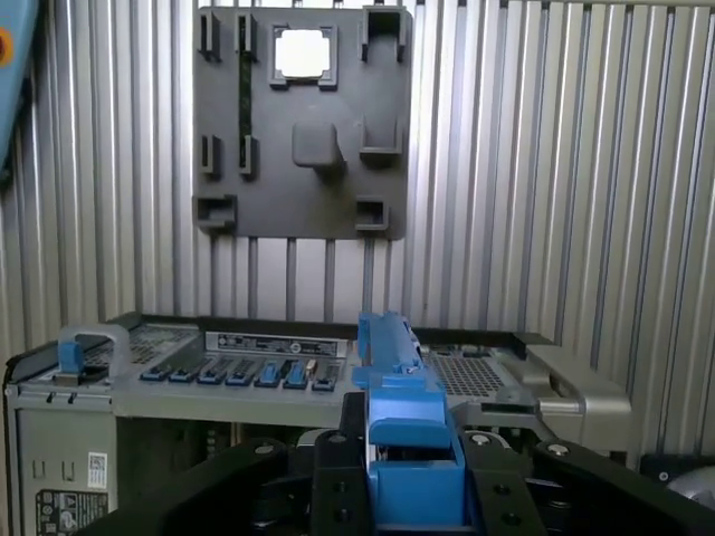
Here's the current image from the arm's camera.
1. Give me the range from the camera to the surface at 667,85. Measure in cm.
43.3
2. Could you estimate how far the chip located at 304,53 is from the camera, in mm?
412
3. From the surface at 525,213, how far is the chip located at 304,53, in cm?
26.4
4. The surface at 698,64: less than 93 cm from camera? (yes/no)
yes
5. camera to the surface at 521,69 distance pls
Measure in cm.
43.4
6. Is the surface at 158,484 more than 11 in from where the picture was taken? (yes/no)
yes
